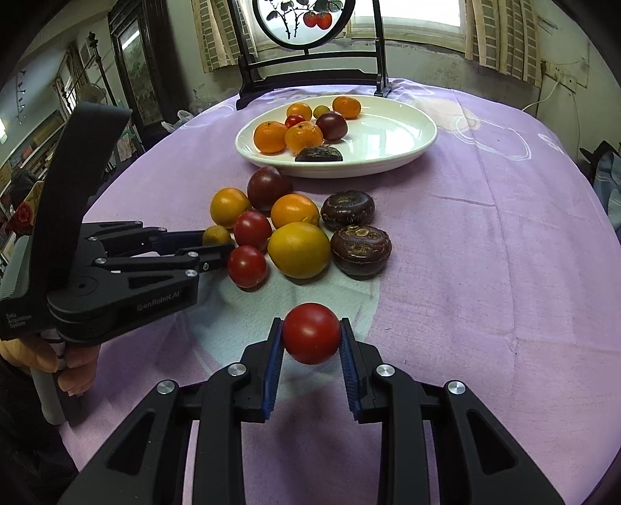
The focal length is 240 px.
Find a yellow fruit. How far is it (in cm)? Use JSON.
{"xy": [298, 248], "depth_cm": 14.6}
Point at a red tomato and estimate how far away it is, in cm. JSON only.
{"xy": [311, 328], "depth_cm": 10.1}
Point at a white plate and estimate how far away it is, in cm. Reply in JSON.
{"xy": [391, 132], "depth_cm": 27.3}
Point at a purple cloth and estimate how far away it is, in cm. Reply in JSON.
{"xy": [499, 291], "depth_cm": 13.4}
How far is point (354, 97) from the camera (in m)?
0.323
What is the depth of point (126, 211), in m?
0.281
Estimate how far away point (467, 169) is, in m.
0.220
